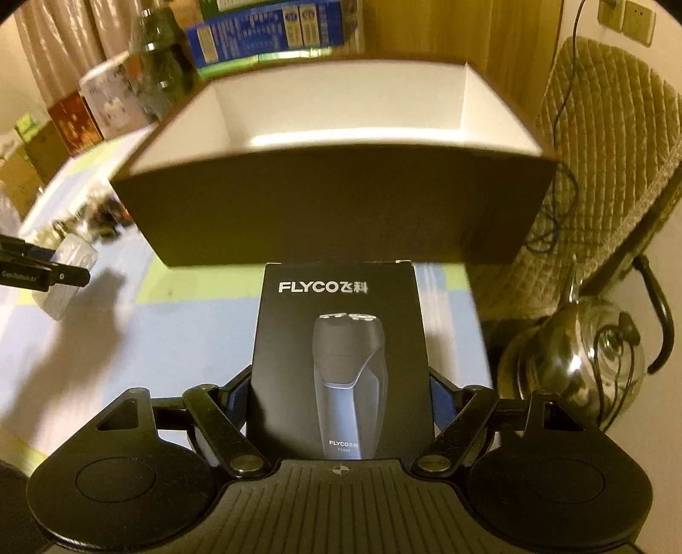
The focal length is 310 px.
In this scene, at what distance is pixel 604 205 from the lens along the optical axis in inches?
16.13

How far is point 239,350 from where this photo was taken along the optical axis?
8.98 inches

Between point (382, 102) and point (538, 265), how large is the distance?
0.52 m

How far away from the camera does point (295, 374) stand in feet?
0.37

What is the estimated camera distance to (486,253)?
240mm

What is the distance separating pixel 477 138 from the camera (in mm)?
306

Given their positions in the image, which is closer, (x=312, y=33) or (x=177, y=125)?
(x=177, y=125)

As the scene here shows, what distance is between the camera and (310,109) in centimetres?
36.2

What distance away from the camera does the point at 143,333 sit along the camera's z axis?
0.24 m

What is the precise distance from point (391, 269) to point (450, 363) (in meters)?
0.11

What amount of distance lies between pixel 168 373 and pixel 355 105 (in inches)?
14.39

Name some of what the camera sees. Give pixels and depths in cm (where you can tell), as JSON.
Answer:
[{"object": "shiny kettle", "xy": [576, 354], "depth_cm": 36.3}, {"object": "black shaver box", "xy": [339, 362], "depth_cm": 11.2}, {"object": "padded chair", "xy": [605, 149]}]

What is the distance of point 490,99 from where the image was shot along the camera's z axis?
0.806 feet

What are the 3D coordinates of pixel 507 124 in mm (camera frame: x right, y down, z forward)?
(146, -148, 220)

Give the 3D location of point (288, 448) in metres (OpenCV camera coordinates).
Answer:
(-0.017, 0.052, 0.099)

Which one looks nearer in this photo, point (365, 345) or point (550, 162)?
point (365, 345)

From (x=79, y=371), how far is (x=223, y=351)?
16.4 centimetres

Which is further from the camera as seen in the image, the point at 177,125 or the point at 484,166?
the point at 177,125
